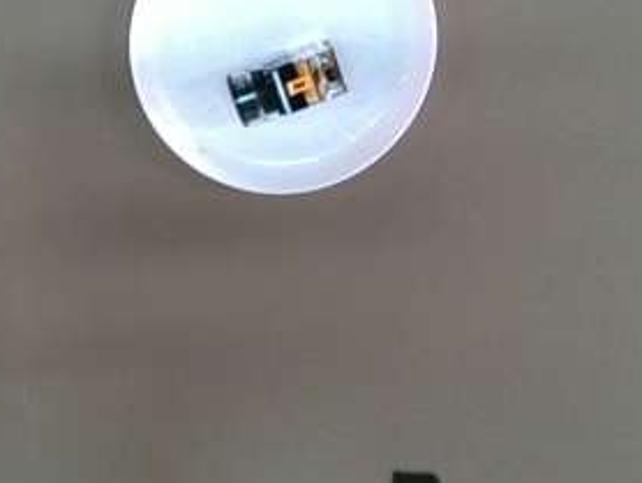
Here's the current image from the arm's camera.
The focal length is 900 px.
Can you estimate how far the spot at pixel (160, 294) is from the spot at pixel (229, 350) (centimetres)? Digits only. 6.3
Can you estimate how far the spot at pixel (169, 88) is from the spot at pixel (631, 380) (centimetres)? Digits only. 38.5
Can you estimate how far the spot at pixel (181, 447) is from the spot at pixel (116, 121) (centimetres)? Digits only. 24.3
